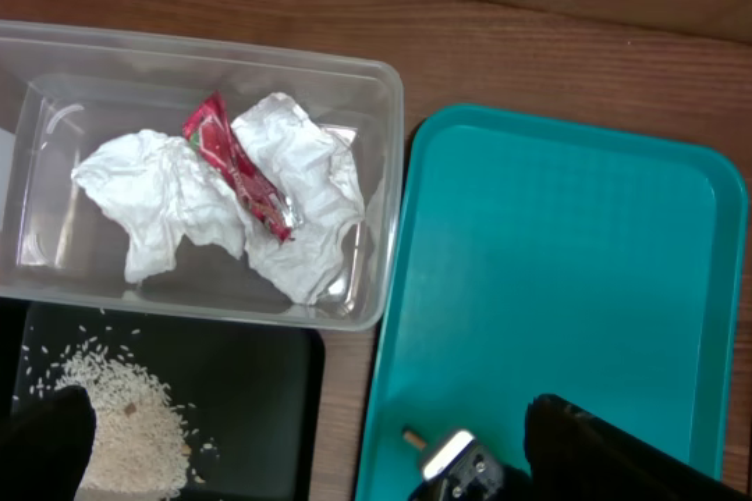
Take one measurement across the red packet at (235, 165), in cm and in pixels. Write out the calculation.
Actual size ≈ 12.8 cm
Edges: (197, 108), (284, 240)
Size in pixels = √((284 - 197)² + (240 - 108)²) = 158 px
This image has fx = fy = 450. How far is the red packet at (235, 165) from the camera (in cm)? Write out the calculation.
Distance from the camera = focal length · actual size / size in pixels = 450 · 12.8 / 158 = 36.5 cm
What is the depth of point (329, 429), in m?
0.39
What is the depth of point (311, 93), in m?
0.35
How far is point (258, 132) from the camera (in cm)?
38.0
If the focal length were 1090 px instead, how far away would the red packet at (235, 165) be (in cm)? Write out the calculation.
Distance from the camera = focal length · actual size / size in pixels = 1090 · 12.8 / 158 = 88.3 cm
